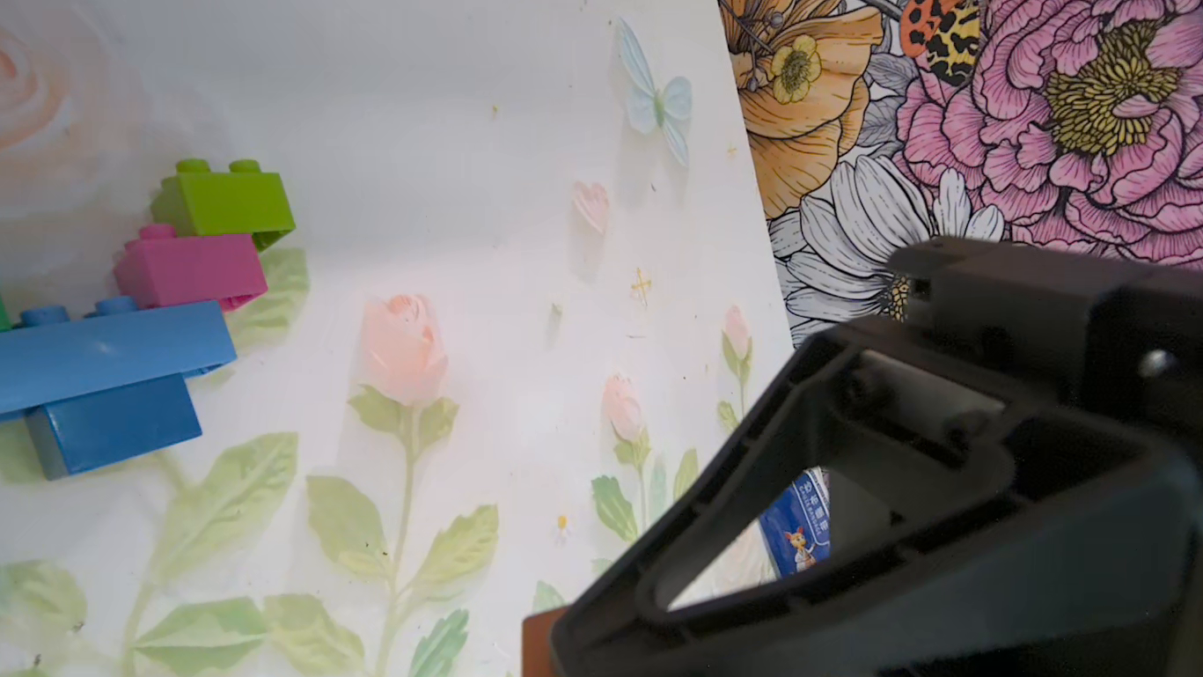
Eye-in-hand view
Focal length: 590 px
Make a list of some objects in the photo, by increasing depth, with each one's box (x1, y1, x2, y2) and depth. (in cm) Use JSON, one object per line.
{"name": "light blue toy brick", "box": [27, 374, 202, 479], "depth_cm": 16.8}
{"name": "pink toy brick", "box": [114, 224, 268, 312], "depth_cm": 18.3}
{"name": "lime green toy brick", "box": [151, 158, 296, 251], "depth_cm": 19.4}

